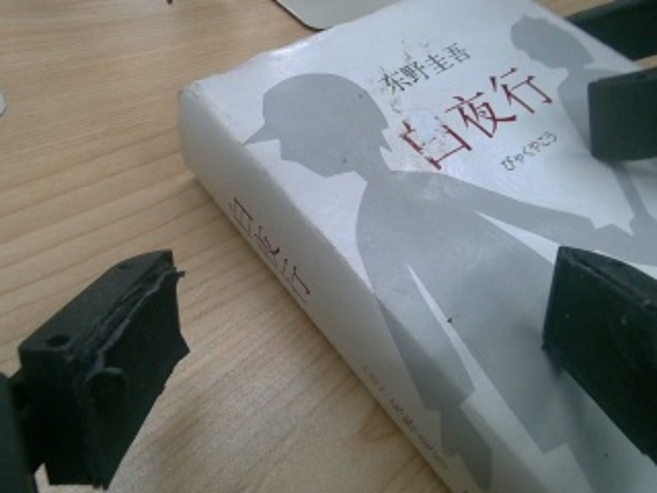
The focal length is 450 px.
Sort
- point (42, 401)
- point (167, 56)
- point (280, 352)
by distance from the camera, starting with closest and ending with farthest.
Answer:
point (42, 401) < point (280, 352) < point (167, 56)

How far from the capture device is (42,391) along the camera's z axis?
2.34 inches

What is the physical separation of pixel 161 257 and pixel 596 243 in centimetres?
9.8

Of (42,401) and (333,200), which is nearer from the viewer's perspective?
(42,401)

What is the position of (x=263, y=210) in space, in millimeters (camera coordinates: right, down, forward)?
(-18, -10, 123)

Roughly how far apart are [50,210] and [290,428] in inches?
4.11

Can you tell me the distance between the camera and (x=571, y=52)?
6.52 inches

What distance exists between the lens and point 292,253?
0.397 ft

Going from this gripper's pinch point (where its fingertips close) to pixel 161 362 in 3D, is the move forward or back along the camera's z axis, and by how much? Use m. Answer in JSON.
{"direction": "back", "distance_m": 0.030}

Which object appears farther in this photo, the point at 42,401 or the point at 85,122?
the point at 85,122

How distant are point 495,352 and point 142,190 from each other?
0.124 metres

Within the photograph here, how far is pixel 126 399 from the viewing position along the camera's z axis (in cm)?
7.1

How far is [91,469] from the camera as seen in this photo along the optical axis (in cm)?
6.3

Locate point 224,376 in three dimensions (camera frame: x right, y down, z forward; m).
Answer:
(-0.029, 0.037, 0.123)

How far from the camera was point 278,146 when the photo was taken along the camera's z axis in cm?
12.2

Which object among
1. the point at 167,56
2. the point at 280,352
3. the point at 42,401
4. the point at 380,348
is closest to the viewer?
the point at 42,401

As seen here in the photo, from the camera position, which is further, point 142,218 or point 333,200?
point 142,218

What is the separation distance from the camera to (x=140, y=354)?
0.248 ft

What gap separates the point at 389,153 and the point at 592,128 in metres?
0.061

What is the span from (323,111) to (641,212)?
0.089 meters

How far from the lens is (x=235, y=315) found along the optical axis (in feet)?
0.439

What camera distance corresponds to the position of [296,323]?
136 millimetres

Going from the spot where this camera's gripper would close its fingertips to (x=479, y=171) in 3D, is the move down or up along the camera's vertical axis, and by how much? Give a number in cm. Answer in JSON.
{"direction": "up", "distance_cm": 2.8}

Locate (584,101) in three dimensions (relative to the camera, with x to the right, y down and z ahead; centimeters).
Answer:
(8.6, -4.9, 15.2)

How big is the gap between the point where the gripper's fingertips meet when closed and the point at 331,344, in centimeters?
2.8

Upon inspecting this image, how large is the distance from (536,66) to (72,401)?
0.169 meters

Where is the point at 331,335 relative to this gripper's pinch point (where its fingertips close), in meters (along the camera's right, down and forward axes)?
(-0.006, 0.019, 0.012)
